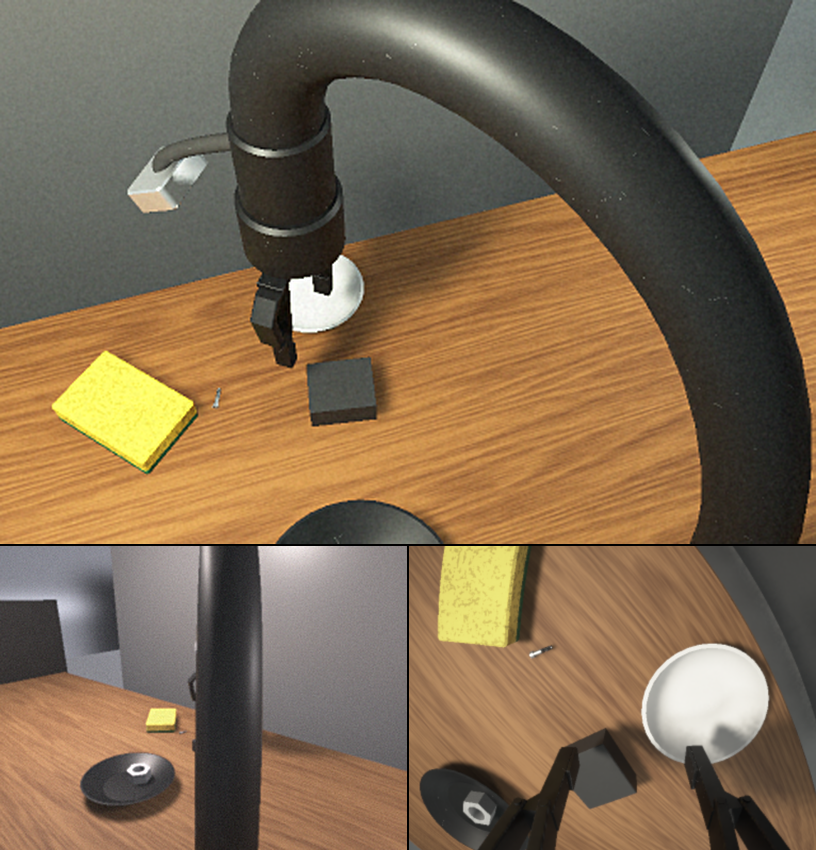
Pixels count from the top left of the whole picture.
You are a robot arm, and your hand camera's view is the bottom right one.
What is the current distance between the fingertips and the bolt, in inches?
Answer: 4.4 inches
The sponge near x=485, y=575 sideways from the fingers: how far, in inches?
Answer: Left: 4.2 inches
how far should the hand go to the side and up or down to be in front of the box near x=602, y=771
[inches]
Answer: Left: 1.0 inches; down: 1.4 inches
